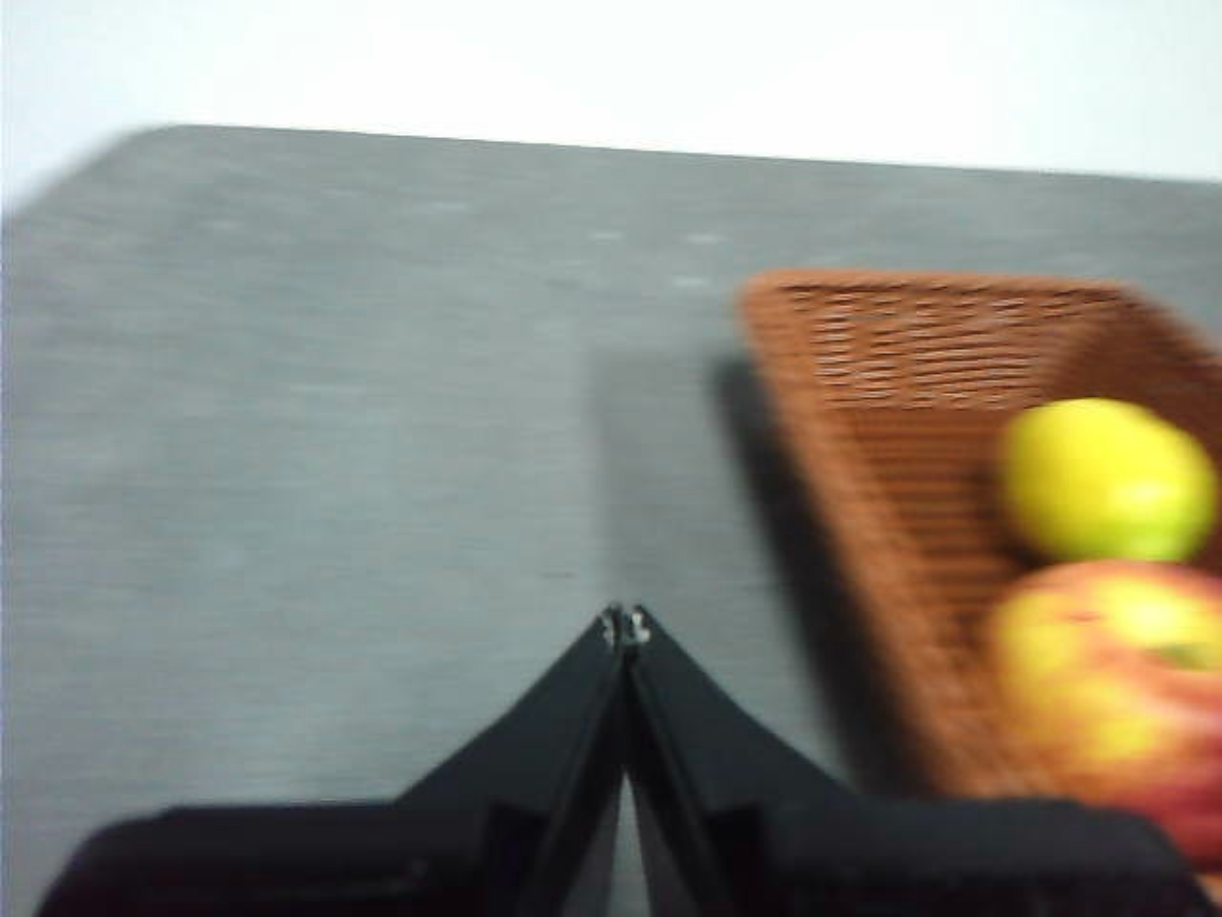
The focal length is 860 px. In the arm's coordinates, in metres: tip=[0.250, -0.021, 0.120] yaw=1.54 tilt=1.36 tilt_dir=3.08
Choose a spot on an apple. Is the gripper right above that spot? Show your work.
Apple: at (1117, 677)
Spot straight below the gripper: below the picture
Offset right in the picture ≈ 0.130 m
Offset up in the picture ≈ 0.056 m
Picture right, in the arm's axes = (cos(yaw), sin(yaw)) = (cos(1.54), sin(1.54)) = (0.031, 1.000)
Picture up, in the arm's axes = (-sin(yaw), cos(yaw)) = (-1.000, 0.031)
Move = offset right × picture right + offset up × picture up = 0.130 × (0.031, 1.000) + 0.056 × (-1.000, 0.031) = (-0.052, 0.132) m
New position = tip + move = (0.250, -0.021) + (-0.052, 0.132) = (0.198, 0.111) m
Length of the move = √((-0.052)² + 0.132²) = 0.142 m
Lined up (within 0.02 m)? 0.142 ≥ 0.02, so no
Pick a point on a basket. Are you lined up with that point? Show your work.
Basket: at (879, 423)
Spot straight below the gripper: below the picture
Offset right in the picture ≈ 0.124 m
Offset up in the picture ≈ 0.235 m
Picture right, in the arm's axes = (cos(yaw), sin(yaw)) = (cos(1.54), sin(1.54)) = (0.031, 1.000)
Picture up, in the arm's axes = (-sin(yaw), cos(yaw)) = (-1.000, 0.031)
Move = offset right × picture right + offset up × picture up = 0.124 × (0.031, 1.000) + 0.235 × (-1.000, 0.031) = (-0.231, 0.131) m
New position = tip + move = (0.250, -0.021) + (-0.231, 0.131) = (0.019, 0.110) m
Length of the move = √((-0.231)² + 0.131²) = 0.266 m
Lined up (within 0.02 m)? 0.266 ≥ 0.02, so no
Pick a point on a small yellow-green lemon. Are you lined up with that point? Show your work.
Small yellow-green lemon: at (1106, 480)
Spot straight below the gripper: below the picture
Offset right in the picture ≈ 0.158 m
Offset up in the picture ≈ 0.131 m
Picture right, in the arm's axes = (cos(yaw), sin(yaw)) = (cos(1.54), sin(1.54)) = (0.031, 1.000)
Picture up, in the arm's axes = (-sin(yaw), cos(yaw)) = (-1.000, 0.031)
Move = offset right × picture right + offset up × picture up = 0.158 × (0.031, 1.000) + 0.131 × (-1.000, 0.031) = (-0.126, 0.162) m
New position = tip + move = (0.250, -0.021) + (-0.126, 0.162) = (0.124, 0.141) m
Length of the move = √((-0.126)² + 0.162²) = 0.205 m
Lined up (within 0.02 m)? 0.205 ≥ 0.02, so no
